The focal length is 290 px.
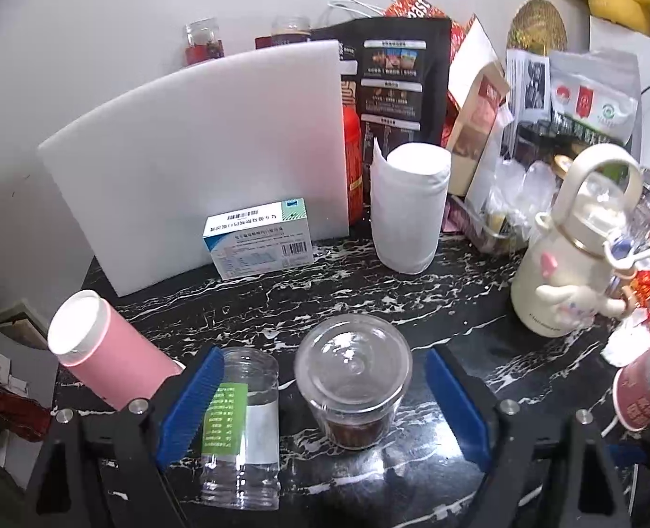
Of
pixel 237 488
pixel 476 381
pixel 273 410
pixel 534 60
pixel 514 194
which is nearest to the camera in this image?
pixel 476 381

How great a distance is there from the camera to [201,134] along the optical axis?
257mm

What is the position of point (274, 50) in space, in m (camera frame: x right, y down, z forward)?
(-0.047, -0.196, 0.212)

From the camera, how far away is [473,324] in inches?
10.86

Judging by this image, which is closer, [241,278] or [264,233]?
[264,233]

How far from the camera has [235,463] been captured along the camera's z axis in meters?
0.15

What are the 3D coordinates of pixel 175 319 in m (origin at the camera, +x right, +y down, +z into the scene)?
(-0.182, 0.068, 0.317)

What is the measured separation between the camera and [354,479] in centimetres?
18.5

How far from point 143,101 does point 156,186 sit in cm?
10.2

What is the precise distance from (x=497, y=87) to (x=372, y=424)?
410mm

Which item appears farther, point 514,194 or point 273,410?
point 514,194

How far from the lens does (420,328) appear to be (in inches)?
11.07

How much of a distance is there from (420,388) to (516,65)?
458 mm

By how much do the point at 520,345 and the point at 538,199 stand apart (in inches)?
6.01

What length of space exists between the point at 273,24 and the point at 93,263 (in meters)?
0.52

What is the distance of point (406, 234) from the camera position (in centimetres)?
29.9

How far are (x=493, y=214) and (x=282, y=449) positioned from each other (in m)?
0.33

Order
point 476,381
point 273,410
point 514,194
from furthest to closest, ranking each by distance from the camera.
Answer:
point 514,194
point 273,410
point 476,381

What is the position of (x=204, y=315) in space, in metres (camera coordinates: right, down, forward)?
(-0.142, 0.060, 0.320)

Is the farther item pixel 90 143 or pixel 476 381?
pixel 90 143

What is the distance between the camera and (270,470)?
16.7cm

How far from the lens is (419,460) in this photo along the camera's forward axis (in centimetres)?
18.9

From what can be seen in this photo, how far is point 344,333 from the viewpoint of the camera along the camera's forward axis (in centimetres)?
15.1
